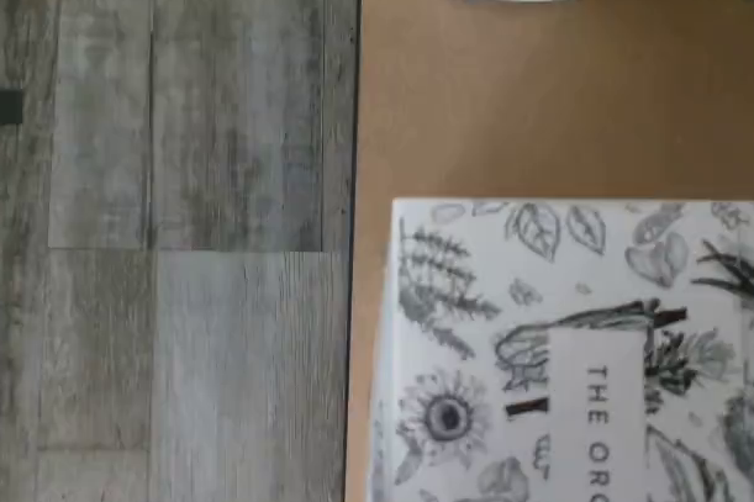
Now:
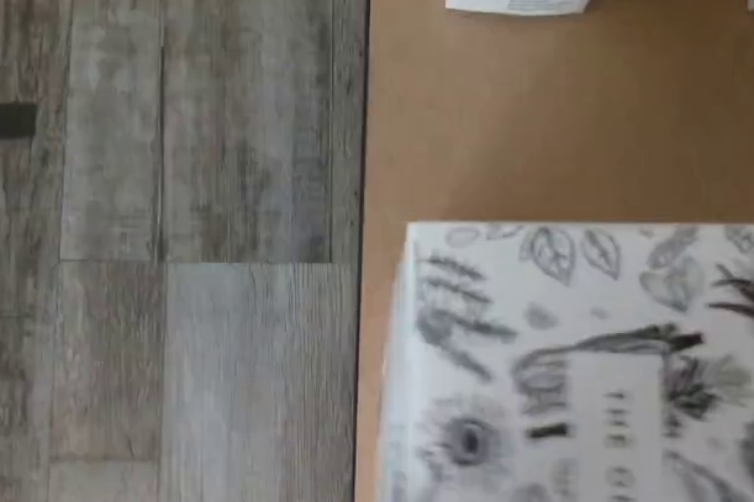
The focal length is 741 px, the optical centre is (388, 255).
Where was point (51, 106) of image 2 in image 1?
[38, 93]
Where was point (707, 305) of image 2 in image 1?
[692, 281]
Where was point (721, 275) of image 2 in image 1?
[707, 251]
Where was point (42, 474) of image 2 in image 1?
[30, 463]
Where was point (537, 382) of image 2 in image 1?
[519, 359]
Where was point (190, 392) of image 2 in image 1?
[180, 381]
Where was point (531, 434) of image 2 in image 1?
[510, 410]
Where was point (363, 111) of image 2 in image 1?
[354, 99]
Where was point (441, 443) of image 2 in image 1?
[421, 419]
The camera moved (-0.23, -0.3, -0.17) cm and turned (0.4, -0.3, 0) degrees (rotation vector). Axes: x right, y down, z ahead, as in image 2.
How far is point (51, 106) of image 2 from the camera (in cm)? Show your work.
Same point in image 1: (38, 93)
Lens distortion: small
With the camera's turn undone = (38, 93) rotated by (-0.4, 0.3, 0) degrees = (43, 99)
Parallax in x = 43 − 51 = -8 px, too small to triangulate
Depth ≈ 38.2 cm
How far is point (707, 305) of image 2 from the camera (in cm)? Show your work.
Same point in image 1: (692, 281)
Lens distortion: small
With the camera's turn undone = (692, 281) rotated by (-0.4, 0.3, 0) degrees = (697, 286)
Parallax in y = 286 − 305 = -19 px
Pixels from centre = 286 − 255 = 31 px
Depth = (focal length × move down − pixels from centre × move ahead) ÷ parallax = (741 × (-0.3) − 31 × (-0.17)) ÷ (-19) = (-222.3 − (-5.27)) ÷ (-19) = -217.03 ÷ (-19) = 11.4 cm
